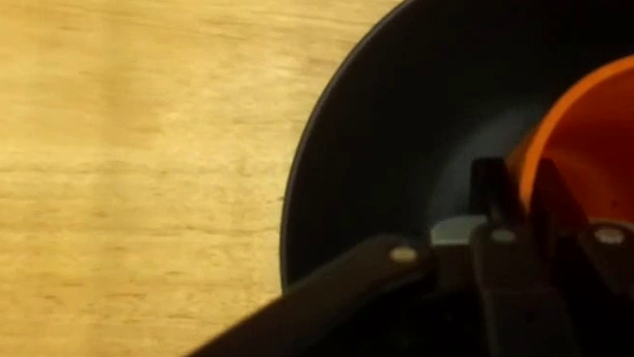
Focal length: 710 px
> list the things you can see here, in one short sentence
there's a black round dish, an orange cup-like container, a dark gripper and a light wood surface.
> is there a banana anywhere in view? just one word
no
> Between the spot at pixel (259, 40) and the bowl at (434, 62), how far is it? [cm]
Looks like 7.6 cm.
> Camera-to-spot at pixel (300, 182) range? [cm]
Roughly 19.6 cm from the viewpoint.
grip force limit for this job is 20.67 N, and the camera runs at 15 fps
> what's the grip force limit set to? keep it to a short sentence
the grip force limit is 20.67 N.
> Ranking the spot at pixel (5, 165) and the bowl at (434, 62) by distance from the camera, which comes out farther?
I think the spot at pixel (5, 165).
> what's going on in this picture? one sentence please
a dark gripper is at the rim of an orange cup-like container that's over a round black dish on a light wooden surface.
